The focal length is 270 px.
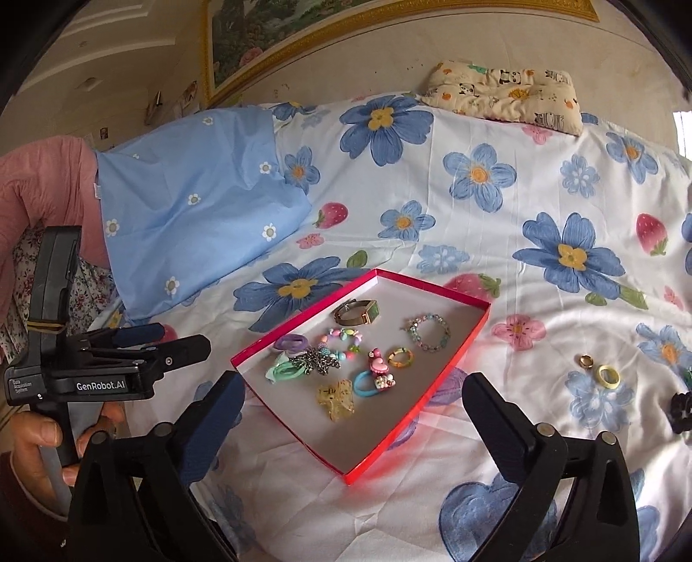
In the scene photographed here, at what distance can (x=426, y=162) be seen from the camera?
0.588 m

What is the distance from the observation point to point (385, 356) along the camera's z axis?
12.59 inches

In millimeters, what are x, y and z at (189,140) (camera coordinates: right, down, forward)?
(-544, -524, 662)

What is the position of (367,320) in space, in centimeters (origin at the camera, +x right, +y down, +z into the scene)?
(2.4, 3.4, 37.3)

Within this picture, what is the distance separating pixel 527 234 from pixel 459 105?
14.85 inches

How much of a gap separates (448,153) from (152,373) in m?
0.686

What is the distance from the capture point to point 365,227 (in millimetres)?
708

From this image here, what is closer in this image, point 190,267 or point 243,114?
point 190,267

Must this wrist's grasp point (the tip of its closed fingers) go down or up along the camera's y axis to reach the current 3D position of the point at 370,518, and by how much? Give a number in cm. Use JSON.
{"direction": "down", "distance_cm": 13.4}

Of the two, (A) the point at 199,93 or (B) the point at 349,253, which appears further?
(A) the point at 199,93

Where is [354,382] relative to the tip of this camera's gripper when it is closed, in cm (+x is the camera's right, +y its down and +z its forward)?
(0.3, 6.0, 15.7)

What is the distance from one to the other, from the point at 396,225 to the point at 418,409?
0.523 meters

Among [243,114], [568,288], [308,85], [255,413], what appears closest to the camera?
[255,413]

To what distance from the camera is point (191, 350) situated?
155 mm

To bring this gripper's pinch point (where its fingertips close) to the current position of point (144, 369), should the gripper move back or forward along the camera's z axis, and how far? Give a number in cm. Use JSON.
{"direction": "back", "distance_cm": 2.9}

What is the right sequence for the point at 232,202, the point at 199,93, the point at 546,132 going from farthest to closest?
the point at 199,93 → the point at 232,202 → the point at 546,132

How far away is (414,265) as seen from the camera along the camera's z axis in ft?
1.840

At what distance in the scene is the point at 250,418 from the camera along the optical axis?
0.264 meters

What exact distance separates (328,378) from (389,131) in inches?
24.64

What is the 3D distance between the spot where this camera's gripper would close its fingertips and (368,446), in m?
0.134

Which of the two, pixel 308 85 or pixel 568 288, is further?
pixel 308 85

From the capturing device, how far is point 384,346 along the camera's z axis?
335 millimetres

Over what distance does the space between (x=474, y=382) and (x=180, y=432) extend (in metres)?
0.109

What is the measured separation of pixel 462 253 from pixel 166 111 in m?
2.829

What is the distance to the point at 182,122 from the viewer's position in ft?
2.154

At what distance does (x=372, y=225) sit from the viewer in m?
0.700

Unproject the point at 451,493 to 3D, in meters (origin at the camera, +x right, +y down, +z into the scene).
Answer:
(0.080, 0.157, 0.158)
